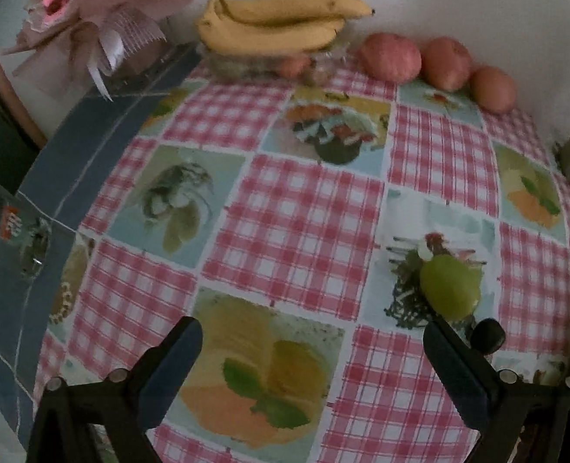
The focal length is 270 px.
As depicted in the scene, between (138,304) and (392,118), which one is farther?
(392,118)

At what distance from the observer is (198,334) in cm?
10.0

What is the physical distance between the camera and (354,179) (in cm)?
22.2

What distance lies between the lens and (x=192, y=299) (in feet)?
0.626

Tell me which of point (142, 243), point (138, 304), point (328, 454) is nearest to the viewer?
point (328, 454)

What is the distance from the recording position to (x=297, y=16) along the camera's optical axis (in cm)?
24.4

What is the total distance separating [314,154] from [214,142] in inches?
4.02

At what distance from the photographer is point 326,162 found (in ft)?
0.759

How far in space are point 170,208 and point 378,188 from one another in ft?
0.609

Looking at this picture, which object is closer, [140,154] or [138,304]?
[138,304]

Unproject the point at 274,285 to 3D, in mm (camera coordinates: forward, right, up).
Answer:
(191, -8, -39)

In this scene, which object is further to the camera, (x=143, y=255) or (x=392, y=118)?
(x=392, y=118)

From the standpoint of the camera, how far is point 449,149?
0.228 meters

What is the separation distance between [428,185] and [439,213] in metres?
0.030

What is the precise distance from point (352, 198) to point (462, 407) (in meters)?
0.178

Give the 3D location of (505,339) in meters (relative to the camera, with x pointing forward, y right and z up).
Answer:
(0.150, 0.180, -0.089)

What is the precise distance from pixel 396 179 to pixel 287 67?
0.605 feet

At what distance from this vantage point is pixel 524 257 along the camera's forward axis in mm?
176

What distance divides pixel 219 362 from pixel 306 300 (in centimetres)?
7.8

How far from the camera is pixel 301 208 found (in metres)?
0.215

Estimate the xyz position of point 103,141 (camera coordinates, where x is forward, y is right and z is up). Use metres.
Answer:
(0.286, -0.248, 0.122)

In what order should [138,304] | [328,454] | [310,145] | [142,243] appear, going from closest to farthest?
[328,454], [138,304], [142,243], [310,145]

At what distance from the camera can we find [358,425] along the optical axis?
14.2 cm
